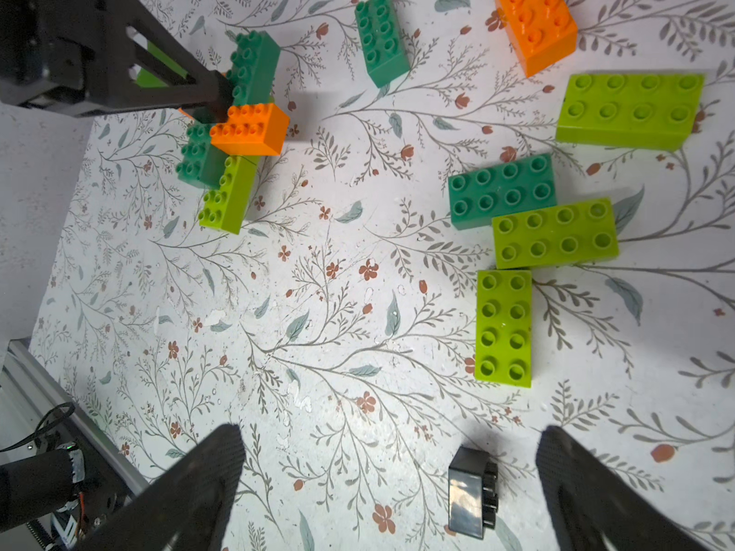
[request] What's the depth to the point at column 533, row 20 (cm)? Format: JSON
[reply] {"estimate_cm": 19}
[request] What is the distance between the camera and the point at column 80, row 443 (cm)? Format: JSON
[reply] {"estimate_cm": 41}
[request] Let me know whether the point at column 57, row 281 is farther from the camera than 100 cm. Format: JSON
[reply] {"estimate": false}
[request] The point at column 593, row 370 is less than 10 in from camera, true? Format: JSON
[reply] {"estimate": true}
